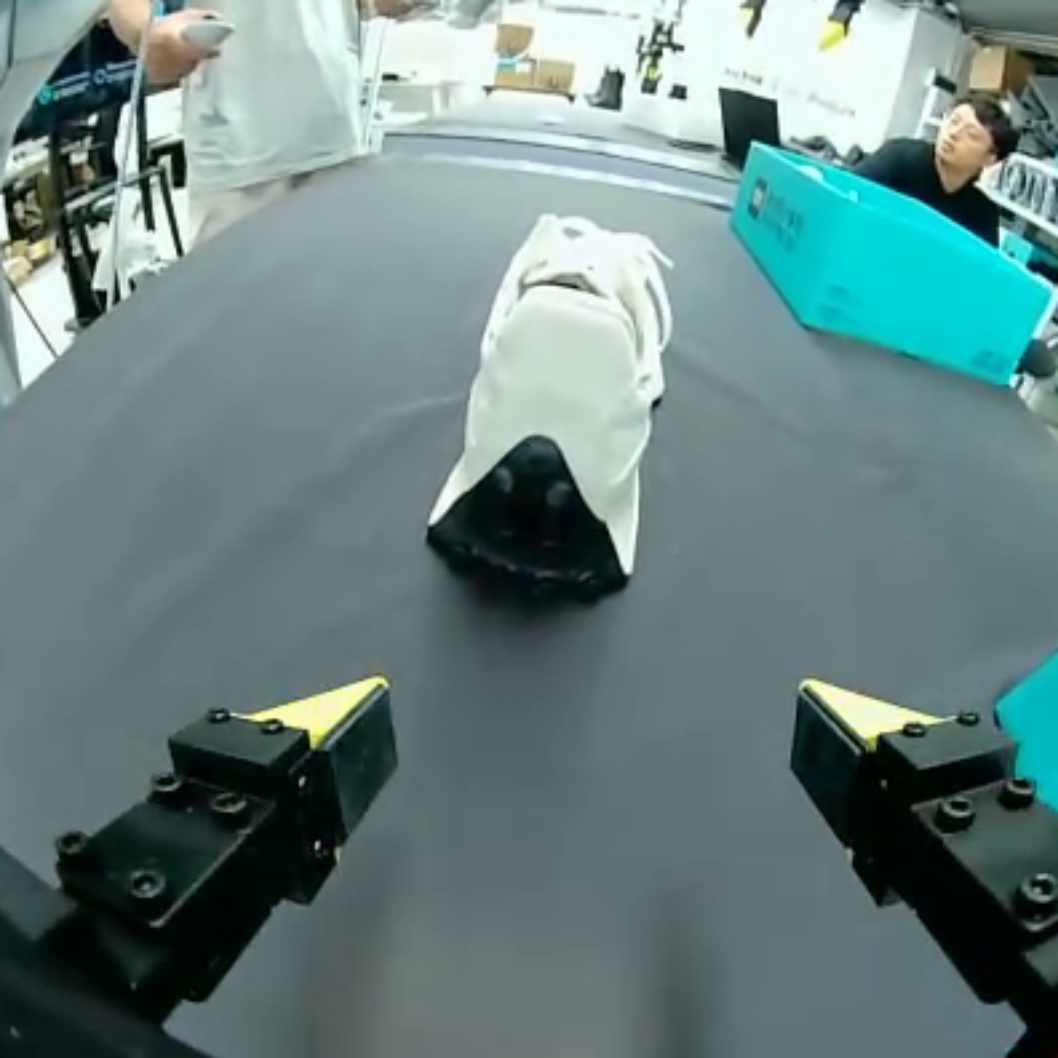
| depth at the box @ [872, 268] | 18.2 inches |
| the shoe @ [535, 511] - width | 2.6 inches |
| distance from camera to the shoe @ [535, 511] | 7.9 inches |
